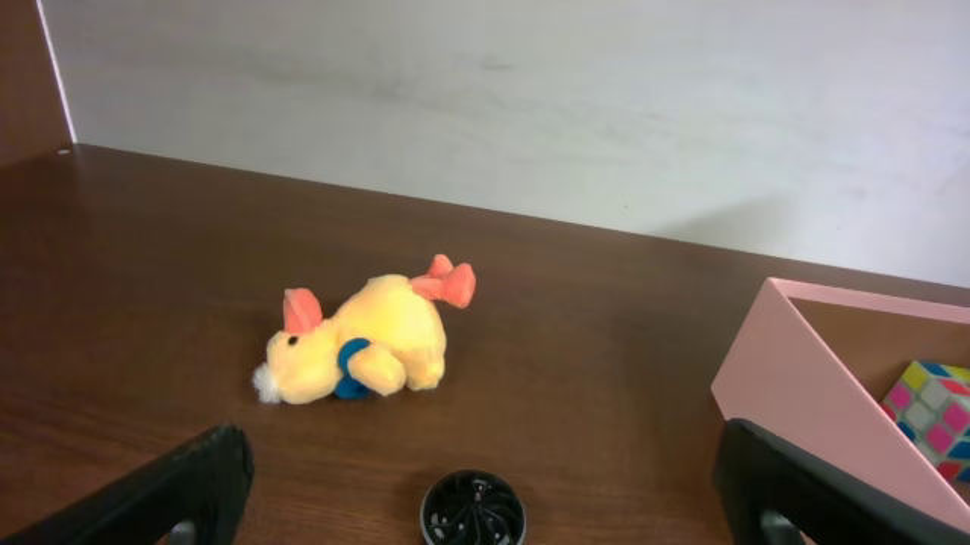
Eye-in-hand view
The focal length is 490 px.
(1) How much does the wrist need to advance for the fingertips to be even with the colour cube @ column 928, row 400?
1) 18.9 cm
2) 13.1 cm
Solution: 1
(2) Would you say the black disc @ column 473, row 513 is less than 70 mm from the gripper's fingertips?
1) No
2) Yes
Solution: 1
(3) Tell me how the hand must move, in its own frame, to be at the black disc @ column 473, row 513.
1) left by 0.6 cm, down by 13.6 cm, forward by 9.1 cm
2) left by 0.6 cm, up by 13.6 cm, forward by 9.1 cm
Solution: 1
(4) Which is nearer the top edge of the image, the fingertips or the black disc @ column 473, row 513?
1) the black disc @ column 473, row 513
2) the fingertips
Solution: 2
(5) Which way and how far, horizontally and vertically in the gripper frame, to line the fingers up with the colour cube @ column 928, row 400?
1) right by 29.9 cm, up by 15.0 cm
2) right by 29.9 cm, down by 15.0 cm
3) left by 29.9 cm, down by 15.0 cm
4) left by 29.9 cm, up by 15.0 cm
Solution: 2
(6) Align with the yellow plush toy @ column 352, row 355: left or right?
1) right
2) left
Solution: 2
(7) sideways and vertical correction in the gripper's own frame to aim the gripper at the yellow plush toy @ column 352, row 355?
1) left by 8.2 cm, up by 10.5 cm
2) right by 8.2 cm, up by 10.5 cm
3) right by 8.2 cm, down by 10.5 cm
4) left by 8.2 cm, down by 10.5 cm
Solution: 4
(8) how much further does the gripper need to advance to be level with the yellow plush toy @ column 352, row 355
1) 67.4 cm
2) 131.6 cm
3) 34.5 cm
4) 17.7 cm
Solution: 4
